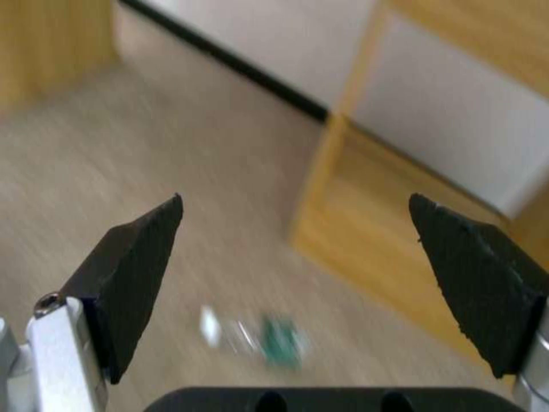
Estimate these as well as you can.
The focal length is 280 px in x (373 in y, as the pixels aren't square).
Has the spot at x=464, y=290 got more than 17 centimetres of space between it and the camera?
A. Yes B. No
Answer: B
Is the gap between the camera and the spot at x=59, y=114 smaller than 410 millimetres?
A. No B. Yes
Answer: A
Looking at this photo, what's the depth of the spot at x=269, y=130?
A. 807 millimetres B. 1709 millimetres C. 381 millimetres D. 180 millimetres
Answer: A
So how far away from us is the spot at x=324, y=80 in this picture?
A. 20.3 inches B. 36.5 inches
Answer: B
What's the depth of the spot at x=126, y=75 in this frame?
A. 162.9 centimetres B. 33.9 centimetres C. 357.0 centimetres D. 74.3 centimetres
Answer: D
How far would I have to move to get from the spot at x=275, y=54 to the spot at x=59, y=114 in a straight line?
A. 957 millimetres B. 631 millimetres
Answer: B
